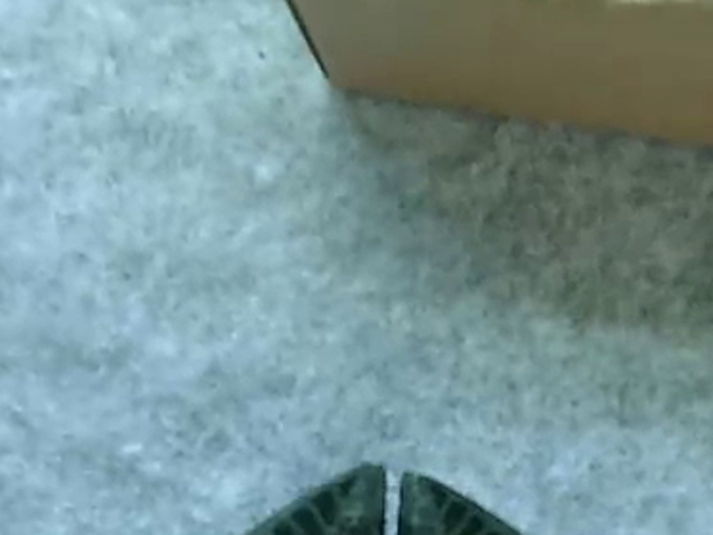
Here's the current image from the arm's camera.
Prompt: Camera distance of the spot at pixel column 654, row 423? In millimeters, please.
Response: 133 millimeters

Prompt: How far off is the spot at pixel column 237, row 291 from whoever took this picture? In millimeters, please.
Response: 150 millimeters

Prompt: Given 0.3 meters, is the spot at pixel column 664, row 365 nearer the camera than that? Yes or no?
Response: yes

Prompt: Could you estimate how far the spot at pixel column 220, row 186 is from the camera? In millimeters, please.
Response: 154 millimeters

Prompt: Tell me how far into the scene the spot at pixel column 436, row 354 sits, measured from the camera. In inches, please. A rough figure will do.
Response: 6 inches

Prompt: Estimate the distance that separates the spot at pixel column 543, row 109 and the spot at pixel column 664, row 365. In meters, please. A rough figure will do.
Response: 0.05 meters

